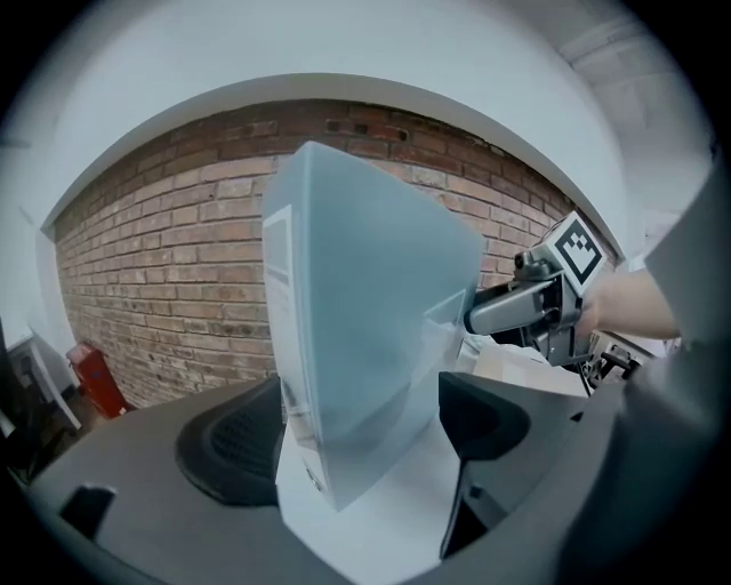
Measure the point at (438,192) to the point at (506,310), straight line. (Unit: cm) About 45.9 centimeters, straight-line.
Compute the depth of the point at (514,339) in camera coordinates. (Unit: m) About 0.176 meters from the camera.
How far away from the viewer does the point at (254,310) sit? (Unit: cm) The depth is 46.3 centimeters.
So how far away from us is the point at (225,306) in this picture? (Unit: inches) The camera is 17.6 inches from the point at (225,306).
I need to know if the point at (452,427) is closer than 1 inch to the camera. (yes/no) no
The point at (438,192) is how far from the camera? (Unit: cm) Roughly 44.3 centimeters from the viewpoint.
